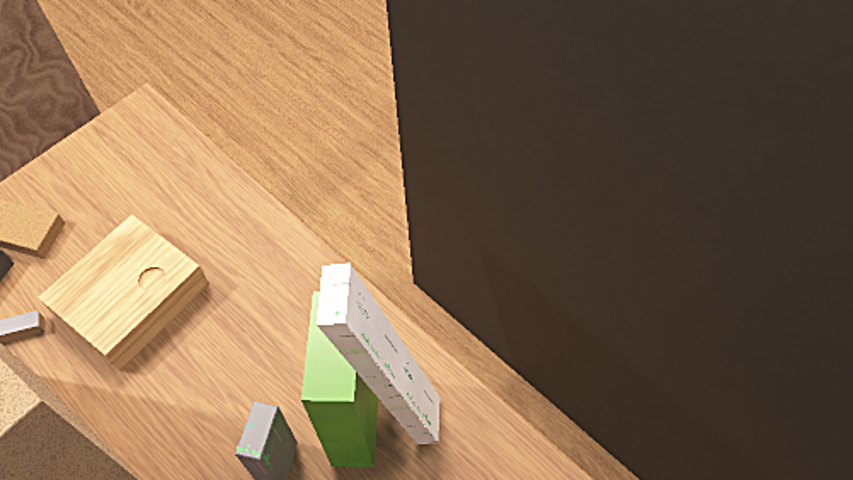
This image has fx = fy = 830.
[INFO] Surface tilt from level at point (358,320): 77 degrees
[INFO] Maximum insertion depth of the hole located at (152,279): 0.4 cm
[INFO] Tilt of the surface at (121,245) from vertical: 90 degrees
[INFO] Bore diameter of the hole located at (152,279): 2.4 cm
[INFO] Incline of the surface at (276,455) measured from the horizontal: 90 degrees
